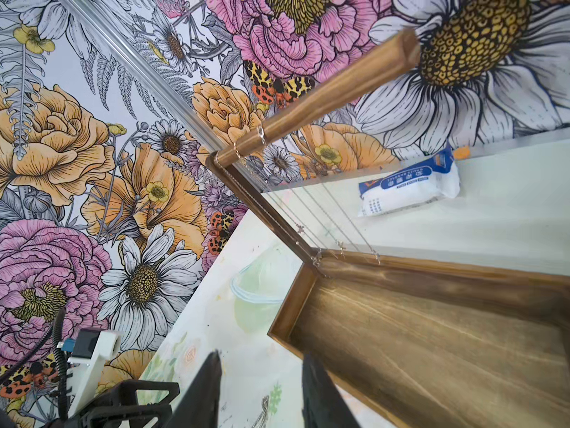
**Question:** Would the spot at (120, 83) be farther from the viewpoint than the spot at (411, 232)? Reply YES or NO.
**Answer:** YES

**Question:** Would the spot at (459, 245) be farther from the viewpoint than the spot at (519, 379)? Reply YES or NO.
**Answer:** YES

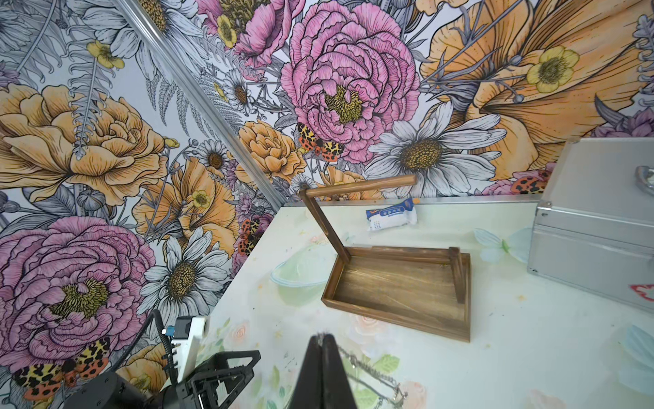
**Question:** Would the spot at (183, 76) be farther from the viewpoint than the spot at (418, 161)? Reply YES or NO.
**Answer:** YES

